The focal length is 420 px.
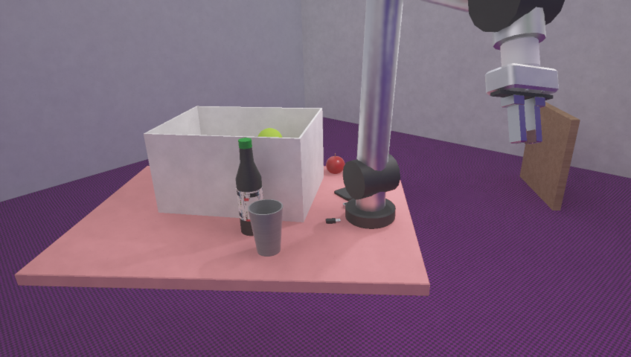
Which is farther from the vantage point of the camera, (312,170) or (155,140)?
(312,170)

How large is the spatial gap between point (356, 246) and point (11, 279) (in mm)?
2122

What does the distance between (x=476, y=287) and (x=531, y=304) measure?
24.2cm

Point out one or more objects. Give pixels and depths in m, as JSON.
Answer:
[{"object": "cup", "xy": [266, 225], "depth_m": 0.888}, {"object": "bottle", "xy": [247, 184], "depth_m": 0.959}]

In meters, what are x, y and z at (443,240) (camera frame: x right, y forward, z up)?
(0.741, 2.443, -0.358)

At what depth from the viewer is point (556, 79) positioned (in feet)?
2.12

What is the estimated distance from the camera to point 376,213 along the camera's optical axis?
1027mm

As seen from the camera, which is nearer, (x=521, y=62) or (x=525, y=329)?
(x=521, y=62)

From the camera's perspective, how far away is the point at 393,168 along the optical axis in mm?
1010

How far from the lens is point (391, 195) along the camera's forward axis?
3.938 feet

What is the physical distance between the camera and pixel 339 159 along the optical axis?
1334mm

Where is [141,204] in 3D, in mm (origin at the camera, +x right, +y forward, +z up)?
(-488, 1190, -72)

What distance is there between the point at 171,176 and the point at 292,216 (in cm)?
32.9

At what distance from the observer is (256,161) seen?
102.6 centimetres

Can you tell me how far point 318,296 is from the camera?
2.01 metres

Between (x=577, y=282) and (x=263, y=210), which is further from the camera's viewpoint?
(x=577, y=282)

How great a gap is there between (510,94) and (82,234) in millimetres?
988

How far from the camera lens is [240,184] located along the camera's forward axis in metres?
0.96
